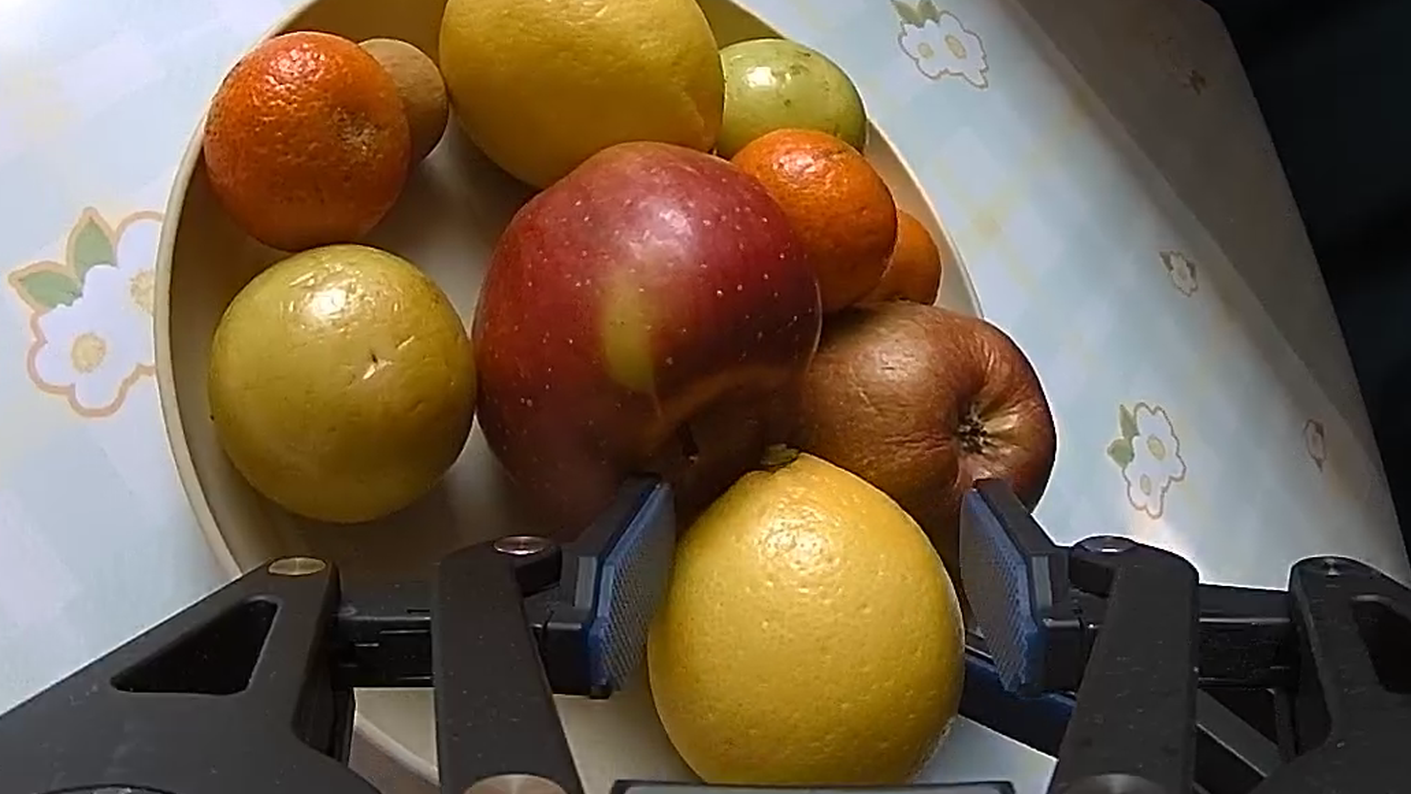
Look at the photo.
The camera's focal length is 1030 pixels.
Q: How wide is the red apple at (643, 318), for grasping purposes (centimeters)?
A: Close to 6 cm.
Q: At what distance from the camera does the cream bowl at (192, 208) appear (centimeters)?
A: Its depth is about 15 cm.
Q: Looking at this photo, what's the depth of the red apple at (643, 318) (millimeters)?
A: The camera is 153 mm from the red apple at (643, 318).
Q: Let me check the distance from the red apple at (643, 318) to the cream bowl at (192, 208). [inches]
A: ~3 in
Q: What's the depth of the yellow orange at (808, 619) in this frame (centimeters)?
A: Approximately 15 cm.
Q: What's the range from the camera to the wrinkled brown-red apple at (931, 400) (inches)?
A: Approximately 8 in.
